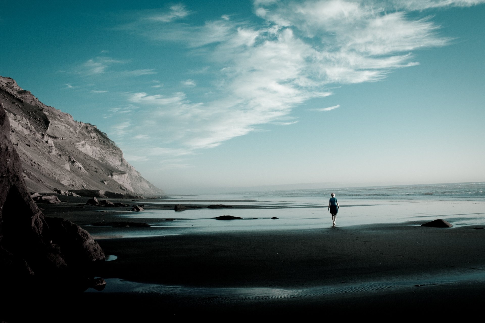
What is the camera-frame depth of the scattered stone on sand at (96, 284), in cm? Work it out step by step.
Edges: (89, 283), (106, 283)
True size across the line of sight ≈ 28.3 cm
Apparent size = 106 - 89 = 17 px
Focal length ≈ 320 px
Depth = focal length · true size / apparent size = 320 · 28.3 / 17 = 532.7 cm
